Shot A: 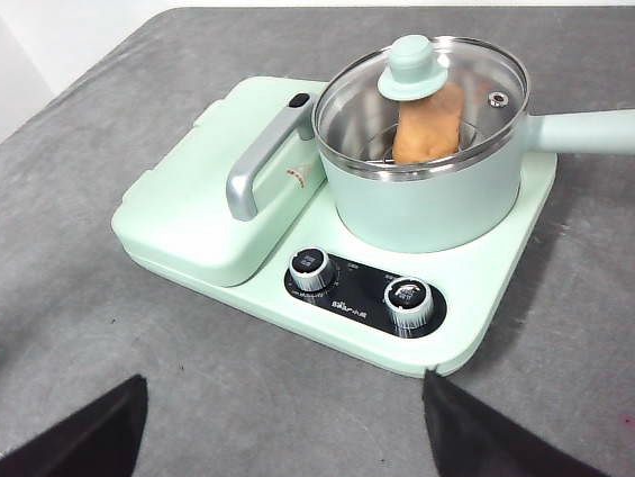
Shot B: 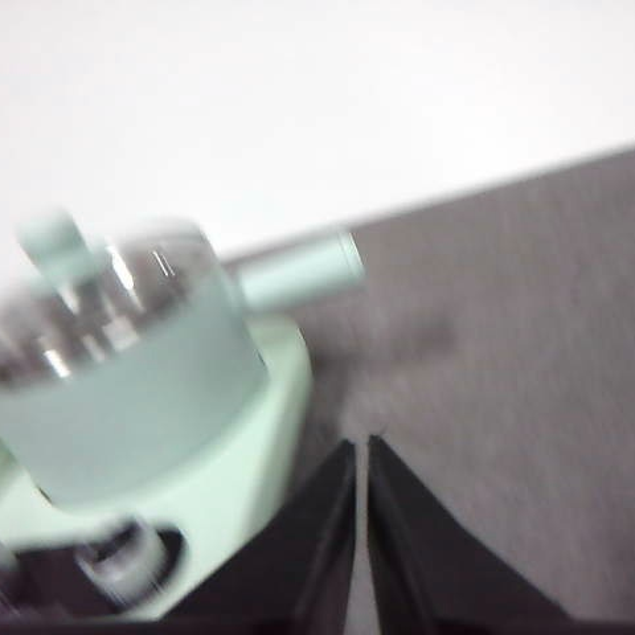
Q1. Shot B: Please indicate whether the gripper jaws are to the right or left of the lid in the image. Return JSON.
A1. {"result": "right"}

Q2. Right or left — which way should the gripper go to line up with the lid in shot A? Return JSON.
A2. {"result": "right"}

